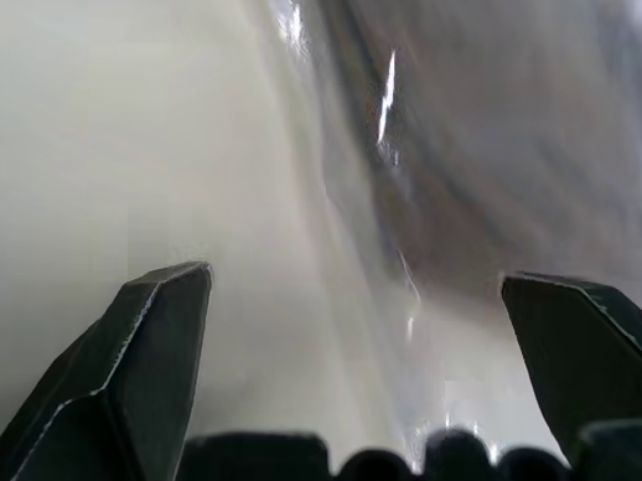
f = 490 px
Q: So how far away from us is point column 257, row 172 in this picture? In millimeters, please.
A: Point column 257, row 172 has a depth from the camera of 131 millimeters.
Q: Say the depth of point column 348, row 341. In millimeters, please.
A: Relative to the camera, point column 348, row 341 sits at a depth of 137 millimeters.
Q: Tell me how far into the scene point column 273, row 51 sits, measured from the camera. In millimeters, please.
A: The range from the camera to point column 273, row 51 is 139 millimeters.
